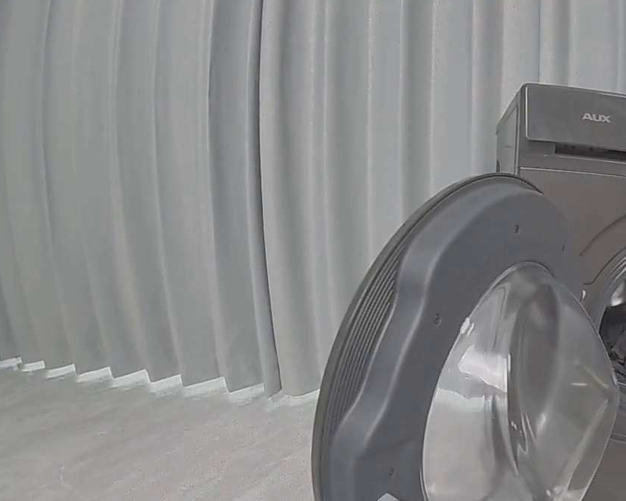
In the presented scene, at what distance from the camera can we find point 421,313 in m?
0.26

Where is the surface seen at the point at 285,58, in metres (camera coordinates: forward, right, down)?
(1.113, -0.100, -0.547)

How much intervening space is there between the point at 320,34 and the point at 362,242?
60.3 cm

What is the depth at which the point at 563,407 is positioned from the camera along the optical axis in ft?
0.91

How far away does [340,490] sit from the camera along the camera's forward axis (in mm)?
242

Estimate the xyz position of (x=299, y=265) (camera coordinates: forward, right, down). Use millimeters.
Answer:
(1218, -40, 44)

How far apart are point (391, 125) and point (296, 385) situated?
0.85m

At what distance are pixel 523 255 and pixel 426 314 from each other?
14.3 centimetres

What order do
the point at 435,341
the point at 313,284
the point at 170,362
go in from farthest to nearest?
the point at 170,362 > the point at 313,284 > the point at 435,341

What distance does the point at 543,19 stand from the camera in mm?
859

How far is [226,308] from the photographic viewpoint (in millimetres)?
1277

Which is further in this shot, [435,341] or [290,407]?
[290,407]

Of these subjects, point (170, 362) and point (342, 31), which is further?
point (170, 362)

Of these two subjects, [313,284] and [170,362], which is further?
[170,362]

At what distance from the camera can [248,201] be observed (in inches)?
45.67

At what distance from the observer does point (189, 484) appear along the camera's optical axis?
36.00 inches

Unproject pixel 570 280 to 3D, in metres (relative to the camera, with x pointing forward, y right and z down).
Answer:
(0.412, 0.314, 0.030)

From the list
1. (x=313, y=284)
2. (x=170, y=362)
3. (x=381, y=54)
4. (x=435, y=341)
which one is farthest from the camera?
(x=170, y=362)

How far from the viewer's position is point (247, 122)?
1.13 meters

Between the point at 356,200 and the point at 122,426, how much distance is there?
3.416 ft

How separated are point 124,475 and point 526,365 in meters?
1.11

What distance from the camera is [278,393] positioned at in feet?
4.22

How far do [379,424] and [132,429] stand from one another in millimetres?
1227
